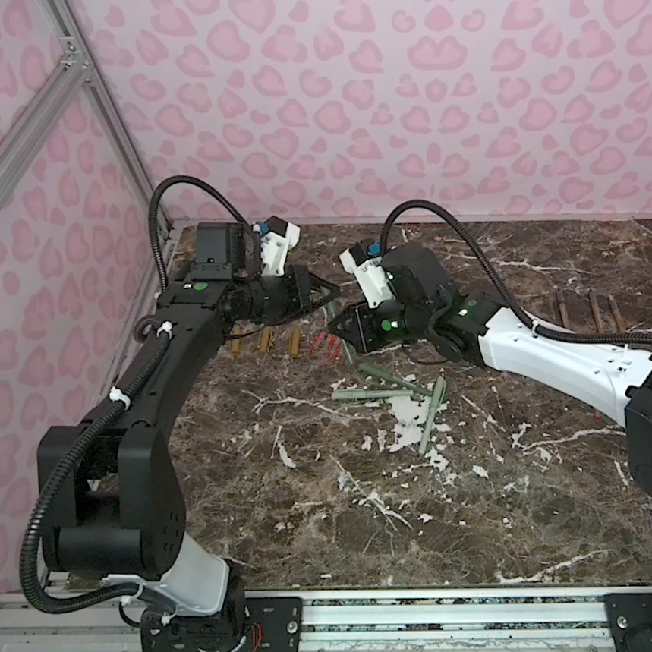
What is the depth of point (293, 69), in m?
1.003
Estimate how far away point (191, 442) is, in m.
0.921
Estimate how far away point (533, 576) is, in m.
0.789
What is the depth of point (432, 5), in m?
0.924
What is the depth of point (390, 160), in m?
1.151
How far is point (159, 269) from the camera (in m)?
0.680
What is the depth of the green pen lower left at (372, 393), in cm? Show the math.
True span ≈ 13.7 cm
Edges: (332, 393), (412, 393)
Apparent span = 412 - 332 = 80 px
Focal length ≈ 570 px
Depth = focal length · true span / apparent span = 570 · 13.7 / 80 = 97.6 cm
